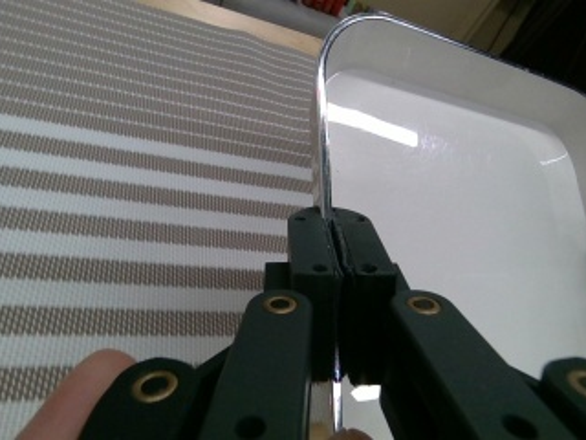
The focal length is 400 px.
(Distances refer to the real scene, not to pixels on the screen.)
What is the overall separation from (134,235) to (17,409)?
0.263 feet

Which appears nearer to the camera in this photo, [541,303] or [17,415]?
[17,415]

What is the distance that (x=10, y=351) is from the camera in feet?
0.457

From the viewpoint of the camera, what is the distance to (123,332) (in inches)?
6.23

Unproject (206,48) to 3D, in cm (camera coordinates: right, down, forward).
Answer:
(-6.6, -13.0, 30.1)

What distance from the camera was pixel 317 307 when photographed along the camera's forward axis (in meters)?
0.076

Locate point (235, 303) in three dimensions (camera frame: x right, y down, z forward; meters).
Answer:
(-0.027, 0.039, 0.185)

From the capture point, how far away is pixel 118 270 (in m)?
0.172

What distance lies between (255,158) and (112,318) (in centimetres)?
12.9

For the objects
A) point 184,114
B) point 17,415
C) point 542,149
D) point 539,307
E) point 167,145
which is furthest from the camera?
point 184,114

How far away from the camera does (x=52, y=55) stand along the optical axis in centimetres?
23.3

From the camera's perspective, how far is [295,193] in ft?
0.803

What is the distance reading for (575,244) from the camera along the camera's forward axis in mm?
178

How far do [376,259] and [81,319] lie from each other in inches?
5.06

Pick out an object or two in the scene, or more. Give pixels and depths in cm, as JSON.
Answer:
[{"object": "tray", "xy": [453, 193], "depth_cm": 16.8}]

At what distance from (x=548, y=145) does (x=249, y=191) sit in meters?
0.157

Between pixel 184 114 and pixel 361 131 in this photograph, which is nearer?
pixel 361 131

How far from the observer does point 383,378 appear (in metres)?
0.078
